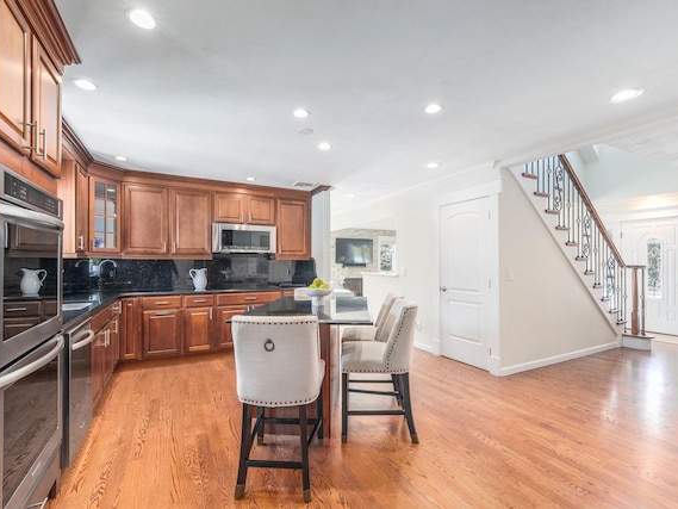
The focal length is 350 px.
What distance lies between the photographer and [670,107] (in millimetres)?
2547

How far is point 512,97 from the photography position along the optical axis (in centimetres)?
237

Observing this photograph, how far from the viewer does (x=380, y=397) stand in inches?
123

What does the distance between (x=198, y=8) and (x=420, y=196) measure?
397cm

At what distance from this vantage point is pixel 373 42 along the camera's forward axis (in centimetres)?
177

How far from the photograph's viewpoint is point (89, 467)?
207cm

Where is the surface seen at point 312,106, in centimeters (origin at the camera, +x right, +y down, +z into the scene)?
(-19, -107, 251)

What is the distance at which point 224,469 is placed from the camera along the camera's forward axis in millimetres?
2081

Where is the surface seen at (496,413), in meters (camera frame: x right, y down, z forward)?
(1.29, 1.30, 2.88)

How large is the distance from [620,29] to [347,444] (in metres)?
2.77

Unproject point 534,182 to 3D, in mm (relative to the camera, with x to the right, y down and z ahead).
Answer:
(2345, -861, 4214)

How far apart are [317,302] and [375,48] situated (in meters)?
1.81

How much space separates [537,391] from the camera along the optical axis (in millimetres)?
3366

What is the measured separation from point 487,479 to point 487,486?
0.07 m

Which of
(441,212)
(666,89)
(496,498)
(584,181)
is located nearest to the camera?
(496,498)

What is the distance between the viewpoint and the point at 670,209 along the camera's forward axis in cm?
579

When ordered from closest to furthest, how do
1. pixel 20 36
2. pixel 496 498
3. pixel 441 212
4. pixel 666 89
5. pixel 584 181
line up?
pixel 20 36, pixel 496 498, pixel 666 89, pixel 441 212, pixel 584 181

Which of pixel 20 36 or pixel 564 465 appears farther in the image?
pixel 564 465

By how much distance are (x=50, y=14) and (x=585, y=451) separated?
3.77 metres

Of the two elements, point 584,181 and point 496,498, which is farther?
point 584,181

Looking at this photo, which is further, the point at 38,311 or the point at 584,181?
the point at 584,181

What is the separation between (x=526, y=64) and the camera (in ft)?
6.50

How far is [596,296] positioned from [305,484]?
473 cm
